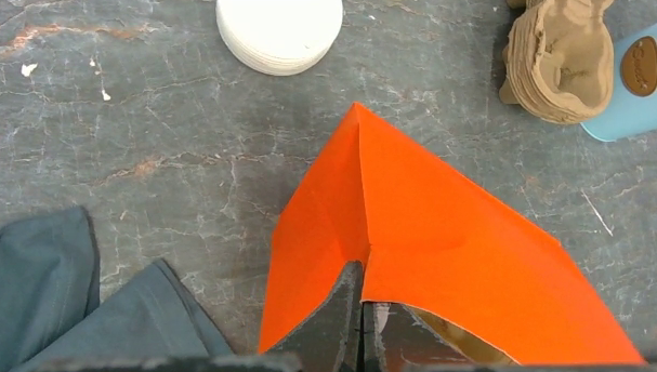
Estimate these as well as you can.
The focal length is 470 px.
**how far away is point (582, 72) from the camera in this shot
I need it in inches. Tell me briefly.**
17.7 inches.

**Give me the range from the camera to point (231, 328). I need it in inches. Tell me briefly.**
Estimated at 13.9 inches.

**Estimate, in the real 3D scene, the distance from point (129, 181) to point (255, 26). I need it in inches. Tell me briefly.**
Straight line: 5.6 inches.

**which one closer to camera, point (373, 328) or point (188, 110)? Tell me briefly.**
That would be point (373, 328).

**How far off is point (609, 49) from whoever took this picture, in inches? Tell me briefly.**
I'd estimate 17.4 inches.

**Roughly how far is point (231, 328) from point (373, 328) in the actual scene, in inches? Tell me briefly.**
I'd say 11.2 inches.

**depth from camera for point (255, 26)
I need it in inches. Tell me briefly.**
13.7 inches, roughly.

